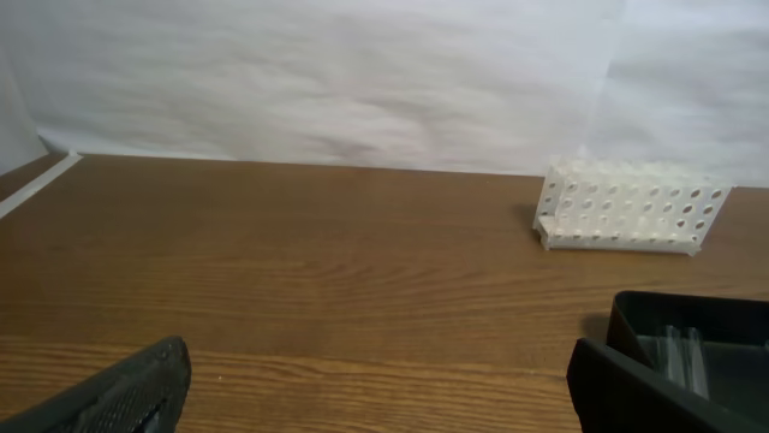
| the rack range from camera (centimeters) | 43.5 |
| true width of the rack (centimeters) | 10.2 |
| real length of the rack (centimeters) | 19.4 |
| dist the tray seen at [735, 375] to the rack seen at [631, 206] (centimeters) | 18.9 |
